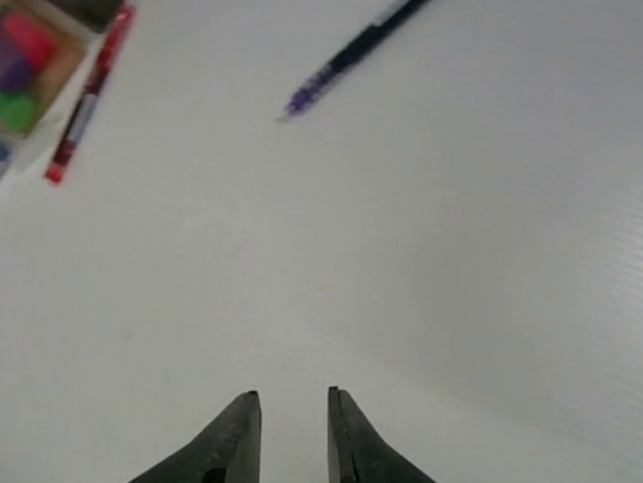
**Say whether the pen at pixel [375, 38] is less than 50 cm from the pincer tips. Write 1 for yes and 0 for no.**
1

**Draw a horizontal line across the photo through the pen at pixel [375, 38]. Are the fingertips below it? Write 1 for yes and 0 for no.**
1

